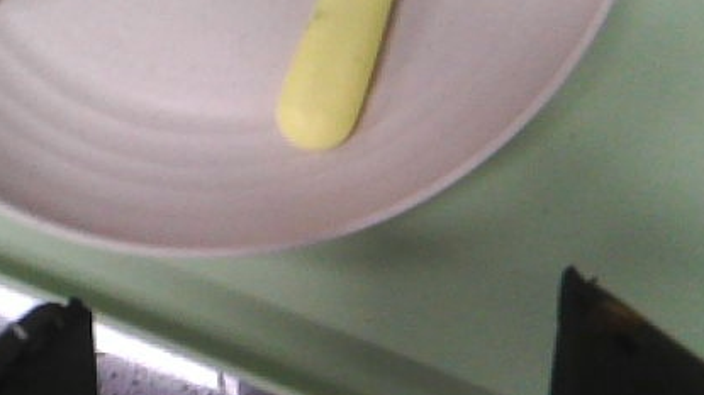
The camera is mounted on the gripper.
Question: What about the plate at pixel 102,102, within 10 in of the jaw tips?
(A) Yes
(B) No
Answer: (A)

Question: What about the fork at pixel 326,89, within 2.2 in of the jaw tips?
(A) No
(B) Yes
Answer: (A)

